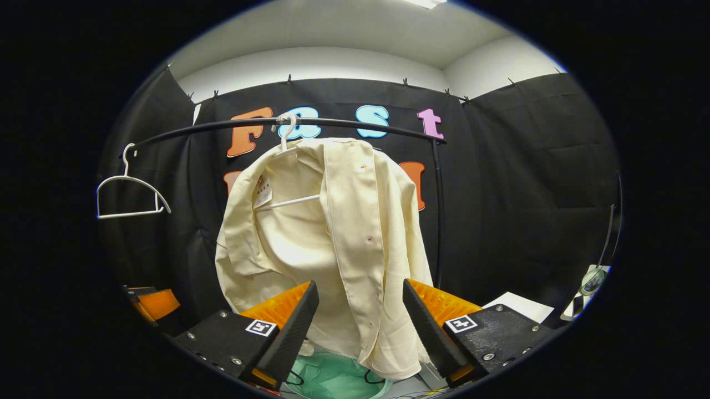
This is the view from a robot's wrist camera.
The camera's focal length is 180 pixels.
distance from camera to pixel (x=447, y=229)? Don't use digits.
one hundred one centimetres
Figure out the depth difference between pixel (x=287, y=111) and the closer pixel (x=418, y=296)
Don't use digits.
seventy-two centimetres
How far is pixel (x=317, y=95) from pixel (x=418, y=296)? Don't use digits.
one hundred fifteen centimetres
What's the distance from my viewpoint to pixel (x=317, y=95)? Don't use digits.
eighty-six centimetres
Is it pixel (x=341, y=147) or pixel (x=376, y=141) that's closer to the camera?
pixel (x=341, y=147)
